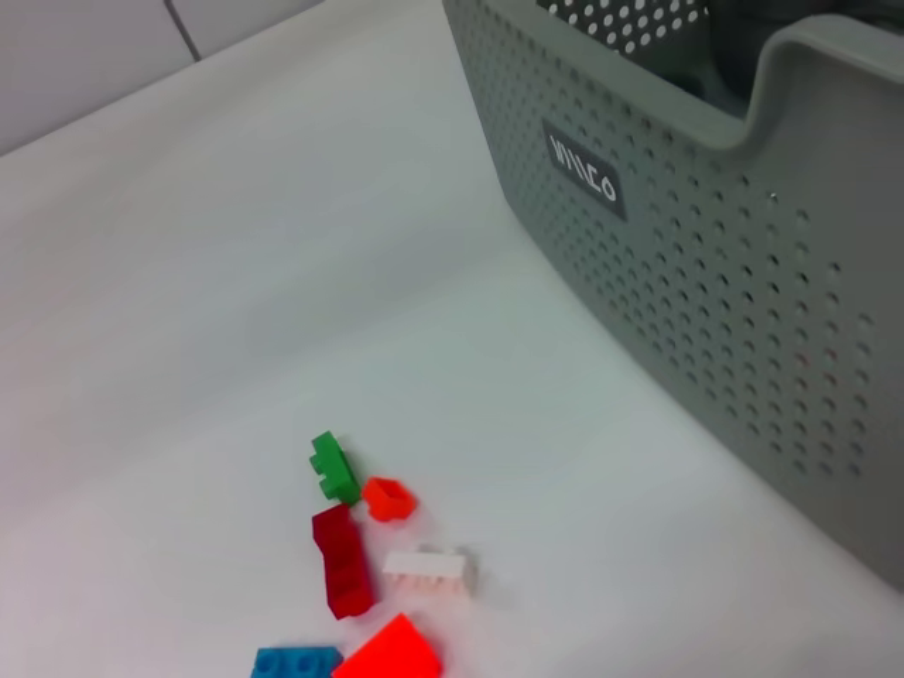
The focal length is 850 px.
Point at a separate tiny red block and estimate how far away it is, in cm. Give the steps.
Pixel: (390, 502)
Edges: (368, 481), (404, 517)
Size in pixels = sqrt((404 - 368)^2 + (517 - 481)^2) = 51 px
True size: about 2.0 cm
Distance = focal length * true size / size in pixels = 850 * 2.0 / 51 = 33.3 cm
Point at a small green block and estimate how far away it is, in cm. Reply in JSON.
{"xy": [341, 486], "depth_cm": 35.2}
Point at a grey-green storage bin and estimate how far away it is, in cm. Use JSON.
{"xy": [726, 233], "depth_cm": 23.2}
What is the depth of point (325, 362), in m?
0.425
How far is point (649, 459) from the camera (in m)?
0.330
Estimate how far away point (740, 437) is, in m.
0.298
